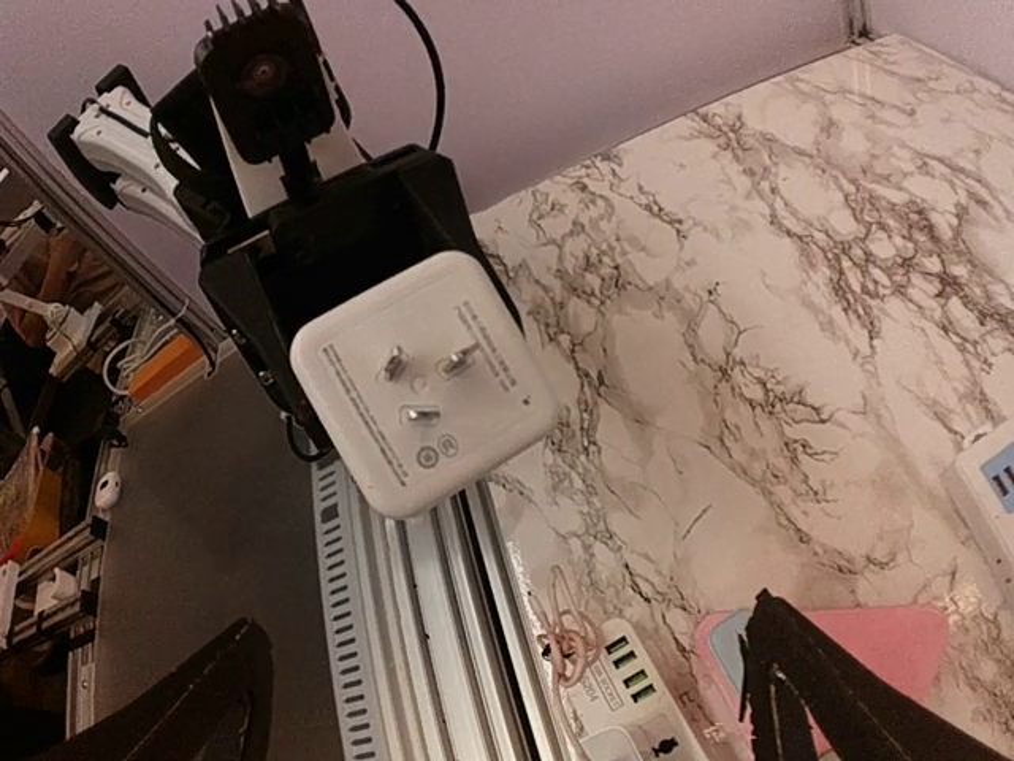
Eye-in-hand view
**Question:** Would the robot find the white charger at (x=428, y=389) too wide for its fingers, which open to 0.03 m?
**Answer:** yep

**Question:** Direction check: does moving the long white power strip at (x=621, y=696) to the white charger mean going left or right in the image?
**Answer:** left

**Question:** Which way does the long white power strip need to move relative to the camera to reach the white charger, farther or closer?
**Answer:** closer

